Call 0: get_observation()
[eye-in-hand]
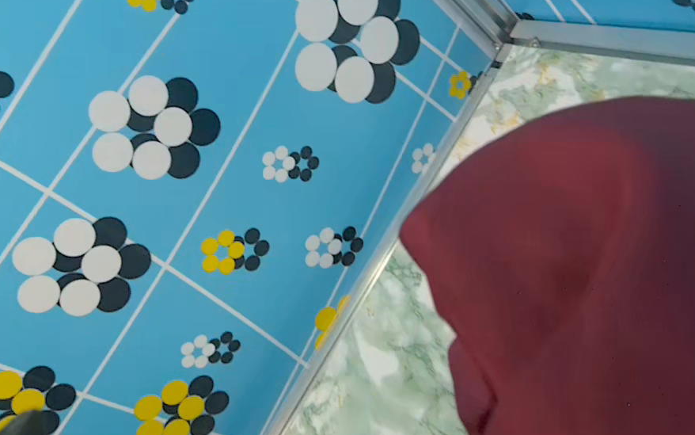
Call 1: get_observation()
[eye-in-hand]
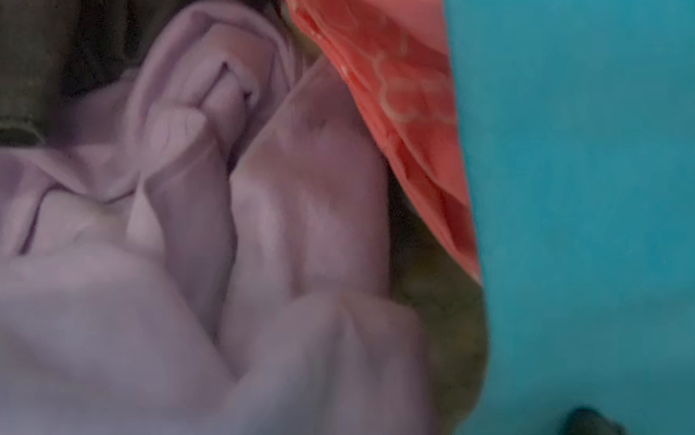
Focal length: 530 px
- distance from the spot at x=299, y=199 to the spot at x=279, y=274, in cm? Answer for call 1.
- Roughly 2.1 centimeters in a straight line.
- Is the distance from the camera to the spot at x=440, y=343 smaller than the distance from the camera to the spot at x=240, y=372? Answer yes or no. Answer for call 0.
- Yes.
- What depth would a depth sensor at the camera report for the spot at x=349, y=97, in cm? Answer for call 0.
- About 56.3 centimeters.
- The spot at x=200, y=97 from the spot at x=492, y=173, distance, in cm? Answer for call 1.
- They're about 11.0 centimeters apart.
